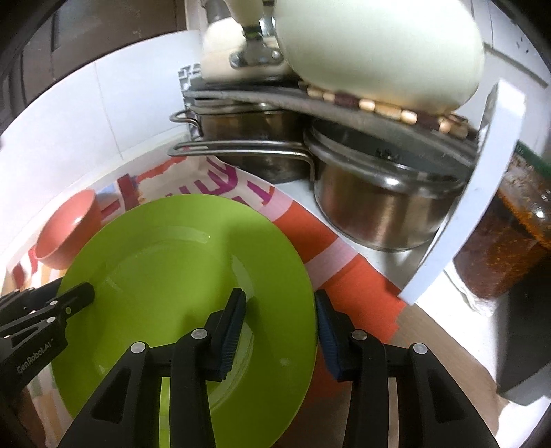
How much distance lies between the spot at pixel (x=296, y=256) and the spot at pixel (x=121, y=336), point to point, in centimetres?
roughly 13 cm

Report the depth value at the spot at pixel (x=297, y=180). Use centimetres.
roughly 24 cm

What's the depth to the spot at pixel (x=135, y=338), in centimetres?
roughly 11 cm

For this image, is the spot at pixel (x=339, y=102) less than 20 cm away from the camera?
yep

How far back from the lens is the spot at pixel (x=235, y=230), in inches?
roughly 6 in

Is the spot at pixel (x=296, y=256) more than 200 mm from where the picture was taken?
nope

